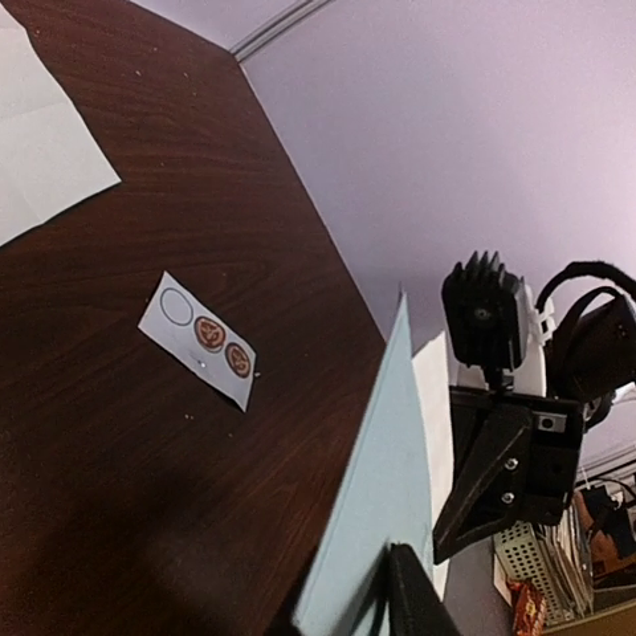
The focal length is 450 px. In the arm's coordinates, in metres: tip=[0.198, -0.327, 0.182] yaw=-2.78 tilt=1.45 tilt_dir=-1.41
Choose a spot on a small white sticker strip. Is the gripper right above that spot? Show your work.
Small white sticker strip: pixel (198, 339)
Where the gripper would land: (55, 600)
Error right in the picture ≈ 0.022 m
Error up in the picture ≈ 0.218 m
Picture right, in the arm's axes = (cos(yaw), sin(yaw)) = (cos(-2.78), sin(-2.78)) = (-0.935, -0.354)
Picture up, in the arm's axes = (-sin(yaw), cos(yaw)) = (0.354, -0.935)
Move = error right · picture right + error up · picture up = 0.022 · (-0.935, -0.354) + 0.218 · (0.354, -0.935) = (0.057, -0.212) m
Goal = tip + move = (0.198, -0.327) + (0.057, -0.212) = (0.255, -0.539) m
Length of the move = √(0.057² + (-0.212)²) = 0.220 m
Lined up (within 0.02 m)? 0.220 ≥ 0.02, so no
